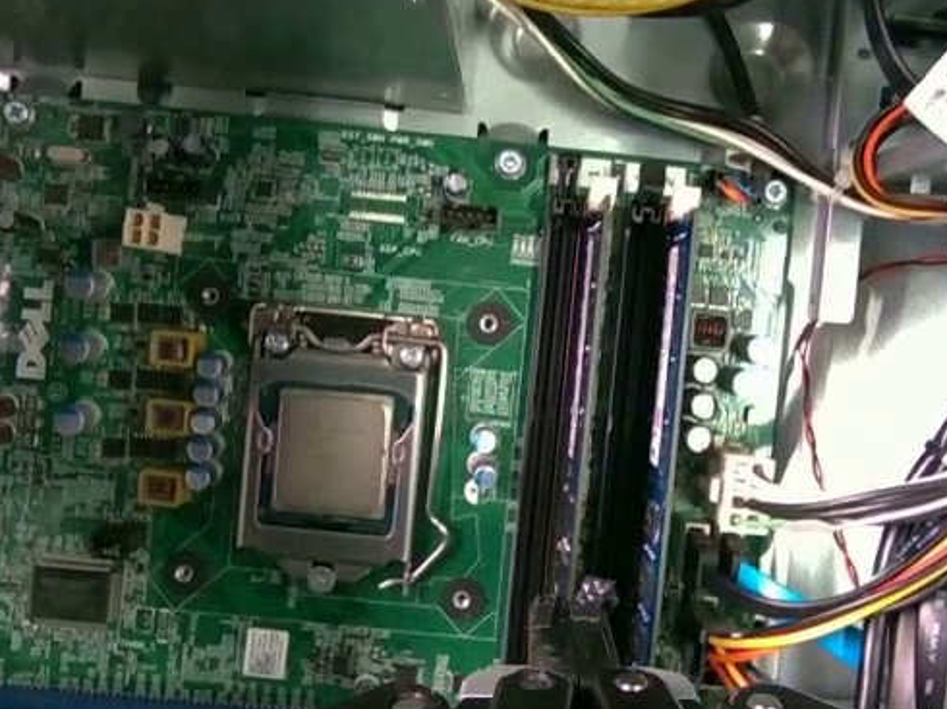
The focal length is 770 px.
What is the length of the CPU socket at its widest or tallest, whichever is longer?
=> 7.1 cm
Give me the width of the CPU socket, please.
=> 5.0 cm
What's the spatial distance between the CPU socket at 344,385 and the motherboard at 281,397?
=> 1.7 cm
